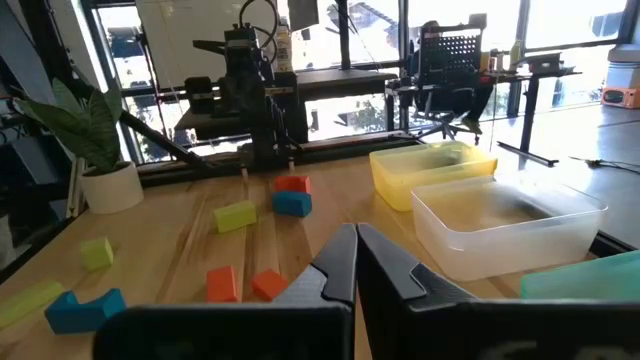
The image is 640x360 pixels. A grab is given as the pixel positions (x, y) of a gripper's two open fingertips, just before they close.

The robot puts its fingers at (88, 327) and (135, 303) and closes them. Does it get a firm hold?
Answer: No

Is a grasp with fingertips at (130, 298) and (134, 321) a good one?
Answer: No

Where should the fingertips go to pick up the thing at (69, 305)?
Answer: [[45, 324], [126, 317]]

